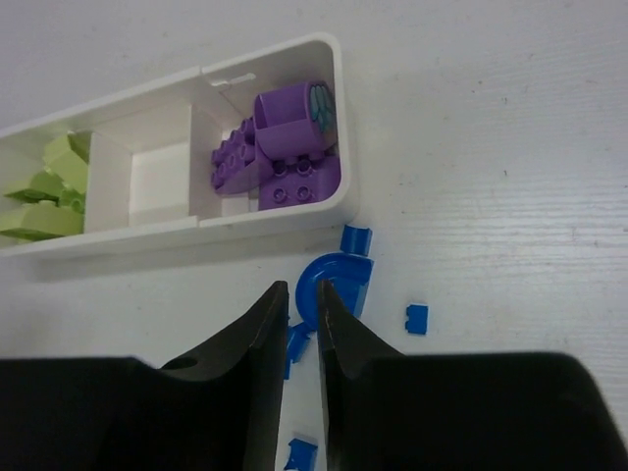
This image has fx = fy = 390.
the tray near (x=177, y=228) distance from the blue arch brick near (x=343, y=280) - 10 cm
estimated depth of the blue arch brick near (x=343, y=280) - 22 cm
nearer the camera, the tray near (x=177, y=228) or the surface at (x=142, y=249) - the tray near (x=177, y=228)
the surface at (x=581, y=84) depth value - 21 cm
spatial distance the surface at (x=254, y=398) to the surface at (x=581, y=84) - 24 cm
